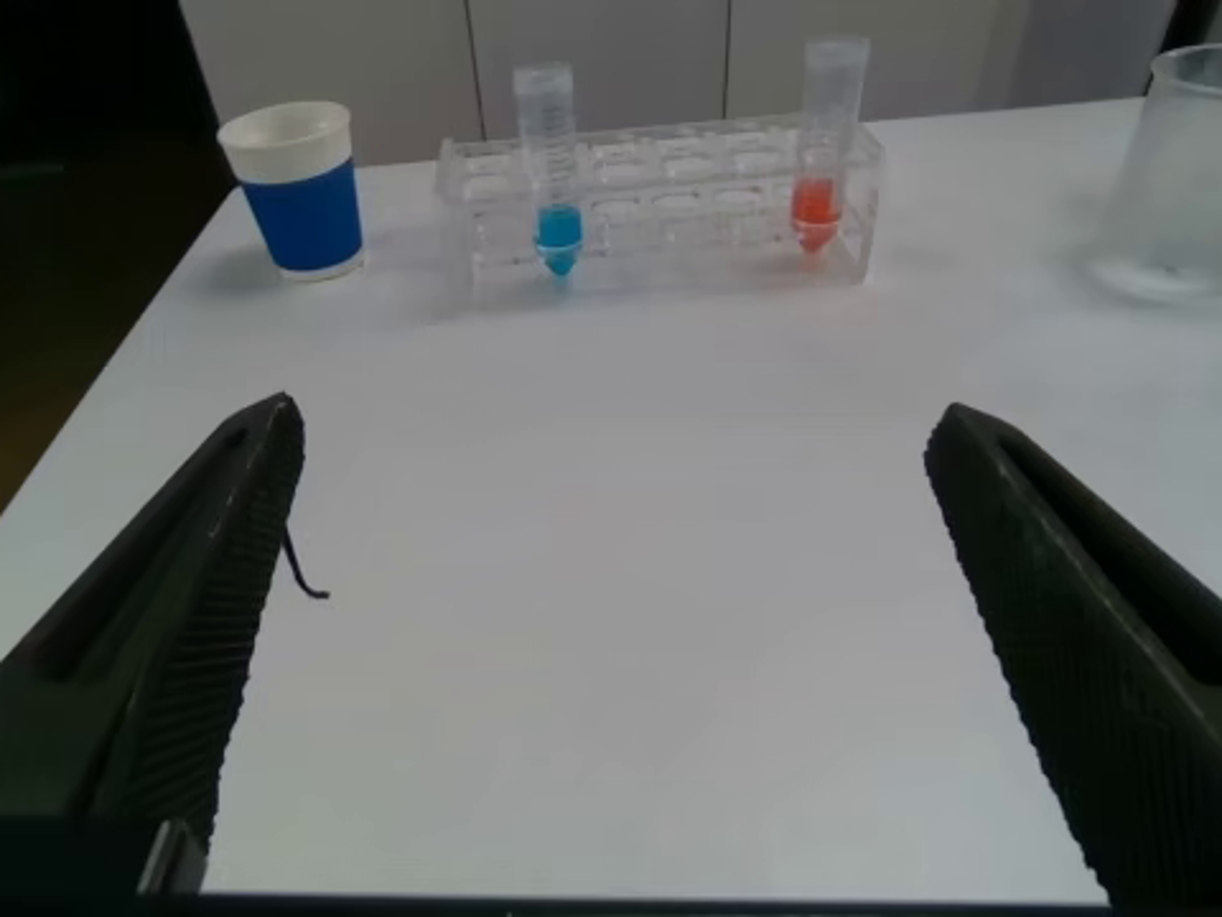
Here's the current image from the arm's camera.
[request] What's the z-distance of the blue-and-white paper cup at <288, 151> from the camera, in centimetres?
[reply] 46.6cm
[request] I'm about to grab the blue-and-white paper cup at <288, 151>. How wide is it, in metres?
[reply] 0.063m
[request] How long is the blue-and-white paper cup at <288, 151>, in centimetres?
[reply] 10.6cm
